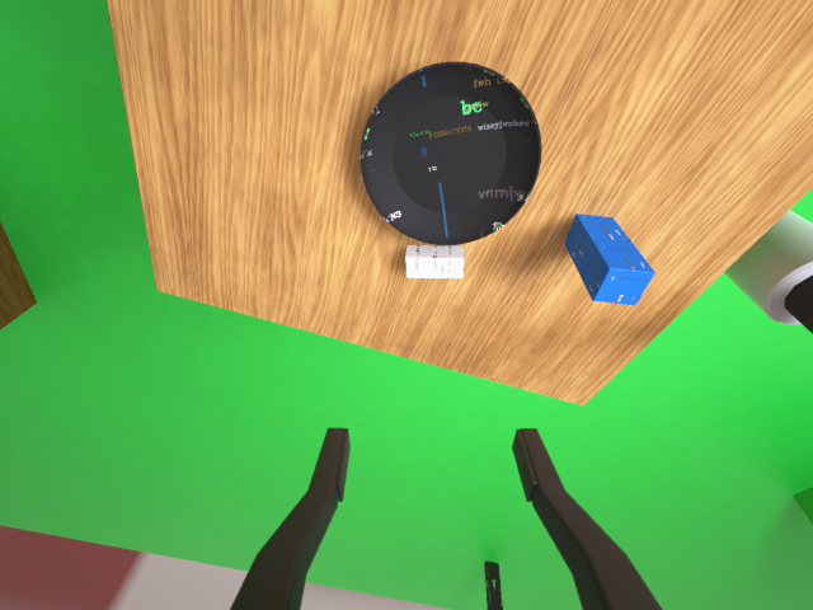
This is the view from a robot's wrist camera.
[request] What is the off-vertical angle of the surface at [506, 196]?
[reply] 57 degrees.
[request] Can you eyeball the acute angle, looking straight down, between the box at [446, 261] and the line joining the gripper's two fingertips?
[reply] 3 degrees.
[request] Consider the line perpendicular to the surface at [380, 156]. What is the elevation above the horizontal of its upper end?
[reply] 58 degrees.
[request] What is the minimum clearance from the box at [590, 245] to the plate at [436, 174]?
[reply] 5.9 centimetres.
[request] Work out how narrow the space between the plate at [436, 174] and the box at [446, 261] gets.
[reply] 1.2 centimetres.
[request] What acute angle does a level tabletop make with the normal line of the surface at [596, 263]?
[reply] 0 degrees.
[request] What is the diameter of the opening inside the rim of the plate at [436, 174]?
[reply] 15.2 centimetres.
